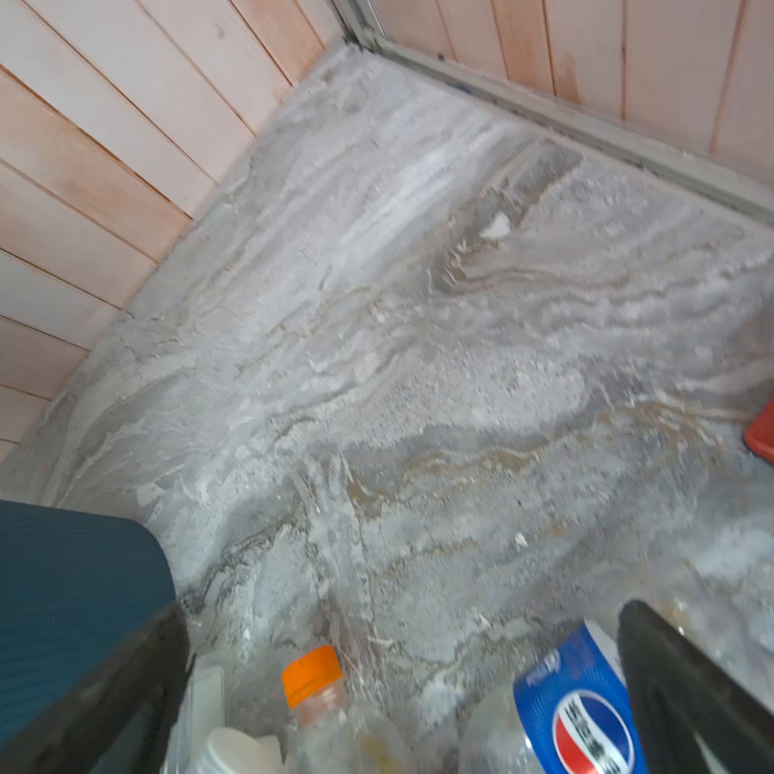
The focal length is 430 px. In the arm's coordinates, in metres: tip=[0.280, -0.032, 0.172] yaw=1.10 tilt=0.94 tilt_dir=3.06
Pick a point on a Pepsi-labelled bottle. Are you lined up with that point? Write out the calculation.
Pepsi-labelled bottle: pixel (584, 710)
Spot straight below the gripper: (540, 588)
Error right in the picture ≈ 0.022 m
Error up in the picture ≈ -0.035 m
Picture right, in the arm's axes = (cos(yaw), sin(yaw)) = (cos(1.10), sin(1.10)) = (0.454, 0.891)
Picture up, in the arm's axes = (-sin(yaw), cos(yaw)) = (-0.891, 0.454)
Move = error right × picture right + error up × picture up = 0.022 × (0.454, 0.891) + (-0.035) × (-0.891, 0.454) = (0.041, 0.004) m
New position = tip + move = (0.280, -0.032) + (0.041, 0.004) = (0.321, -0.028) m
Distance to move = √(0.041² + 0.004²) = 0.041 m
Lined up (within 0.02 m)? 0.041 ≥ 0.02, so no
